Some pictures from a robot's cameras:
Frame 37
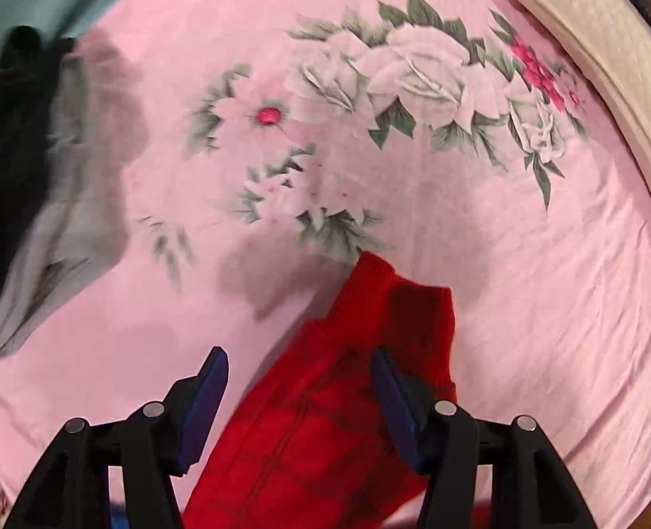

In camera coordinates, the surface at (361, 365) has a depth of 144 mm.
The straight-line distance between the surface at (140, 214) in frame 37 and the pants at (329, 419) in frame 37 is 173 mm.
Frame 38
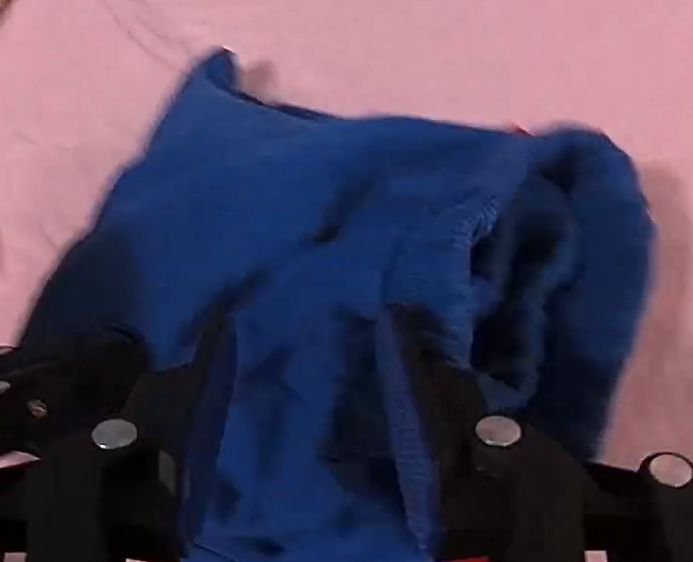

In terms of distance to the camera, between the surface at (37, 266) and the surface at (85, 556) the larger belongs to the surface at (37, 266).
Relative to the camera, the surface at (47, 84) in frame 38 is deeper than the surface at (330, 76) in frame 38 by 123 mm.
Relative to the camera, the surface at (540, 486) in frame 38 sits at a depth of 73 mm.
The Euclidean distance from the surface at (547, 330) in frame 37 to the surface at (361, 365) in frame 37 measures 129 mm.
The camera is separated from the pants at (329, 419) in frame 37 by 140 mm.
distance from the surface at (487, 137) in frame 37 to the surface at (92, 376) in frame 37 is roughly 332 mm
